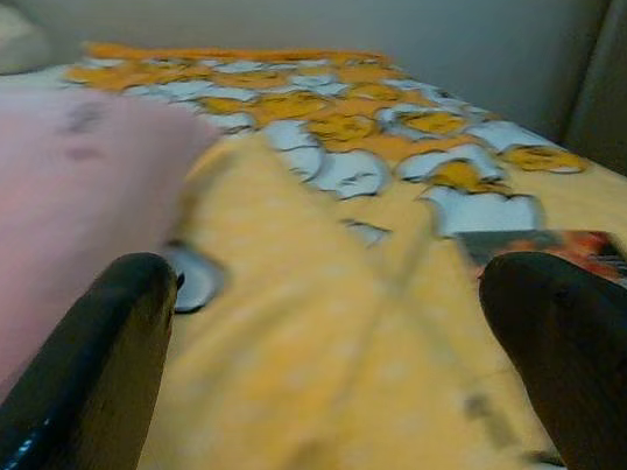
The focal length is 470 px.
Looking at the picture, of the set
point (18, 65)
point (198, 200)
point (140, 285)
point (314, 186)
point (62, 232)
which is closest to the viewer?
point (140, 285)

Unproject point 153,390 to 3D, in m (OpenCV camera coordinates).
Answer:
(-0.031, 0.030, 0.090)

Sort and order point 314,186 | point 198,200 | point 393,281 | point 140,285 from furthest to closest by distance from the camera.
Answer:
point 314,186
point 198,200
point 393,281
point 140,285

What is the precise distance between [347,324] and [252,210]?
134 millimetres

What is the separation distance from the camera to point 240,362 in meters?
0.235

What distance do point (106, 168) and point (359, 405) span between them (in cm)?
16.3

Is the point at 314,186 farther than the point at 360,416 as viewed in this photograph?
Yes

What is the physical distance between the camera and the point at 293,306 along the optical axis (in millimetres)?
259

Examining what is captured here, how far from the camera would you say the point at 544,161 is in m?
0.622

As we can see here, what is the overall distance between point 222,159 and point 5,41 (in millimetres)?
813

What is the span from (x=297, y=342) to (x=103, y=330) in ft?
0.581

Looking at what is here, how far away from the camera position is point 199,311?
0.866ft

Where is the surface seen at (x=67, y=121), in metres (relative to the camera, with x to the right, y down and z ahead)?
(-0.133, -0.061, 0.250)

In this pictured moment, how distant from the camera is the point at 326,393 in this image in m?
0.219

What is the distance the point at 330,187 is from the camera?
523 millimetres

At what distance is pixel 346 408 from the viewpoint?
8.38 inches

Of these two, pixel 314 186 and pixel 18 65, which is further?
pixel 18 65

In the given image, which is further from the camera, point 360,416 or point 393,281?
point 393,281

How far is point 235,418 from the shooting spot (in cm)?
21.1

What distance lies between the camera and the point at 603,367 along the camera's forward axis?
7.0 centimetres

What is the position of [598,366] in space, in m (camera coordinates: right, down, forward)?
(0.042, 0.019, 0.071)

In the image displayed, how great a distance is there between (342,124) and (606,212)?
380 millimetres

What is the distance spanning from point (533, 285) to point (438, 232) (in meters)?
0.350
